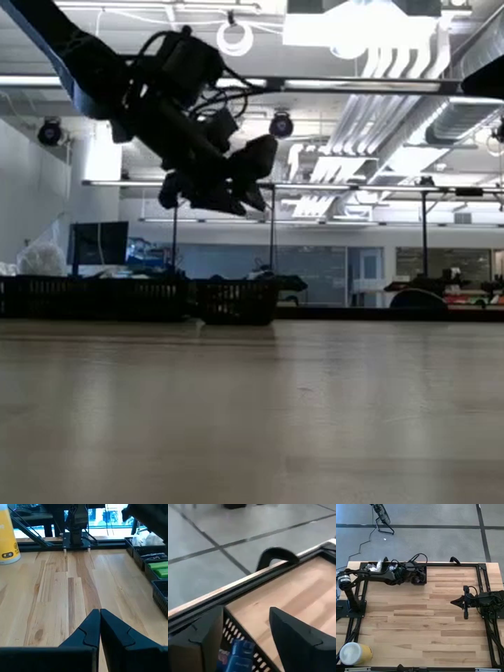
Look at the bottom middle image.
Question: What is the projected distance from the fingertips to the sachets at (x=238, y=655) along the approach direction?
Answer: 3.6 cm

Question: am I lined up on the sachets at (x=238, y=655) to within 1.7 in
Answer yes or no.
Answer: no

